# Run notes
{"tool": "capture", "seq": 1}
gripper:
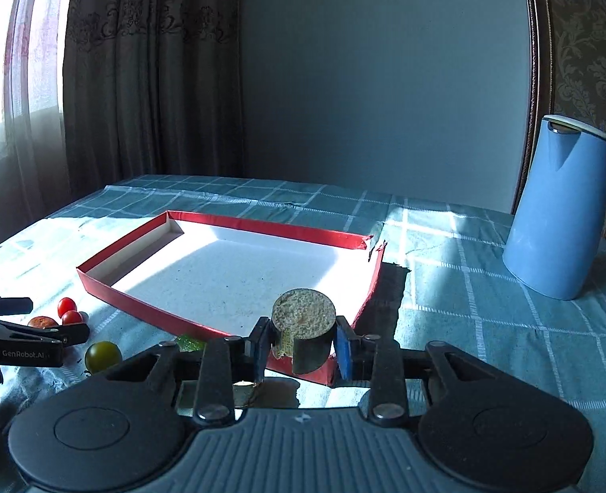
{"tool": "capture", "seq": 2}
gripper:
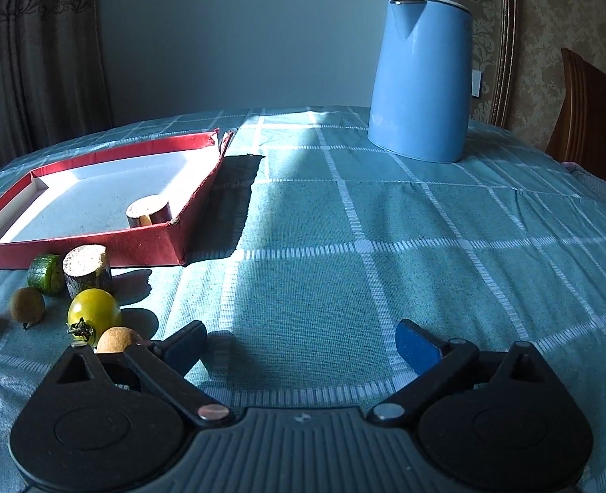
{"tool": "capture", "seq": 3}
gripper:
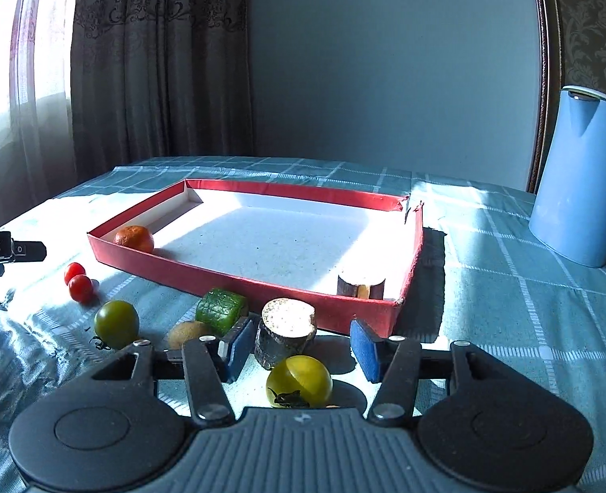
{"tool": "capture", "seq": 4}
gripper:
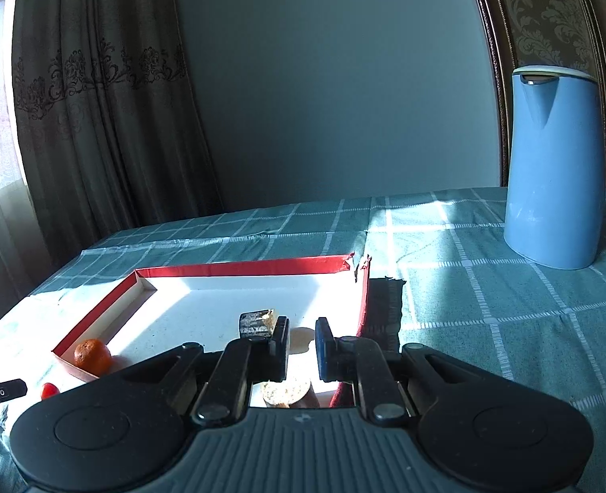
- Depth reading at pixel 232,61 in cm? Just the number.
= 108.8
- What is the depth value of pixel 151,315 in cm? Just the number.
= 33.7
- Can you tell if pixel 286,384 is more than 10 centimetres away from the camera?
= Yes.
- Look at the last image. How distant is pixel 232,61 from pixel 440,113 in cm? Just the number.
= 86.8
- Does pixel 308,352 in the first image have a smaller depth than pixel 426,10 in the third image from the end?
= Yes.
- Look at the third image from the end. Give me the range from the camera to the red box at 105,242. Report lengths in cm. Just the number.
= 17.5
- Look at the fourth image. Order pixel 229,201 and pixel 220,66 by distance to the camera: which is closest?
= pixel 220,66
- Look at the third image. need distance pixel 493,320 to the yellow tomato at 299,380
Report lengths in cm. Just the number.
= 16.8
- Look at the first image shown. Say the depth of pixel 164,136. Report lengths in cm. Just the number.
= 106.1
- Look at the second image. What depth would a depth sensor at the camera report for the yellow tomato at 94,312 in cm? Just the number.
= 12.9
